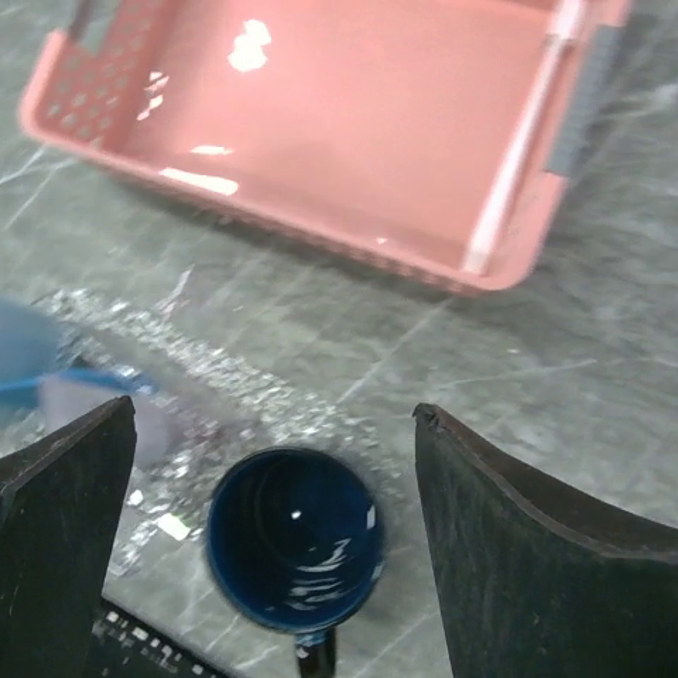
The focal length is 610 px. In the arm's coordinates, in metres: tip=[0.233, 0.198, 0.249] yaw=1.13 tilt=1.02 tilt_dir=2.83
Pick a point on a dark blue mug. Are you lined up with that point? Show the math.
Dark blue mug: pixel (293, 514)
Spot straight below the gripper: (364, 417)
Error right in the picture ≈ -0.043 m
Error up in the picture ≈ -0.059 m
Picture right, in the arm's axes = (cos(yaw), sin(yaw)) = (cos(1.13), sin(1.13)) = (0.427, 0.904)
Picture up, in the arm's axes = (-sin(yaw), cos(yaw)) = (-0.904, 0.427)
Move = error right * picture right + error up * picture up = -0.043 * (0.427, 0.904) + (-0.059) * (-0.904, 0.427) = (0.035, -0.064) m
Target = tip + move = (0.233, 0.198) + (0.035, -0.064) = (0.268, 0.134) m
Length of the move = sqrt(0.035^2 + (-0.064)^2) = 0.073 m
Lined up (within 0.02 m)? 0.073 >= 0.02, so no
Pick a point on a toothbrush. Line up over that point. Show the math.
Toothbrush: pixel (488, 229)
Spot straight below the gripper: (364, 417)
Error right in the picture ≈ 0.078 m
Error up in the picture ≈ 0.113 m
Picture right, in the arm's axes = (cos(yaw), sin(yaw)) = (cos(1.13), sin(1.13)) = (0.427, 0.904)
Picture up, in the arm's axes = (-sin(yaw), cos(yaw)) = (-0.904, 0.427)
Move = error right * picture right + error up * picture up = 0.078 * (0.427, 0.904) + 0.113 * (-0.904, 0.427) = (-0.069, 0.119) m
Target = tip + move = (0.233, 0.198) + (-0.069, 0.119) = (0.164, 0.317) m
Length of the move = sqrt((-0.069)^2 + 0.119^2) = 0.138 m
Lined up to begin with (within 0.02 m)? 0.138 >= 0.02, so no
